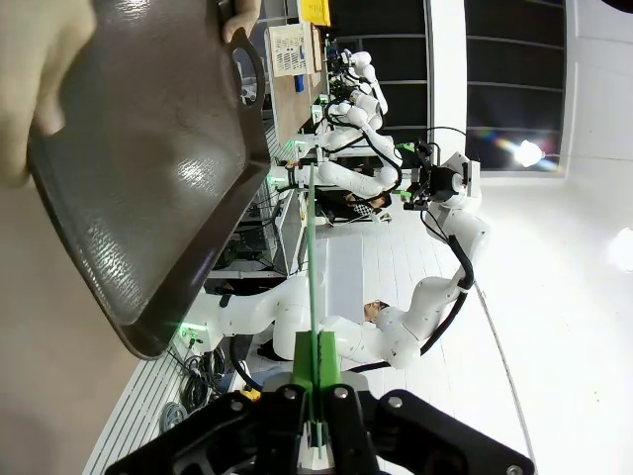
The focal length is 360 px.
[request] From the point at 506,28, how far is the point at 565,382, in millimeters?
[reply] About 5453 millimeters
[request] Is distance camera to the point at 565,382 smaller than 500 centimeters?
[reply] Yes
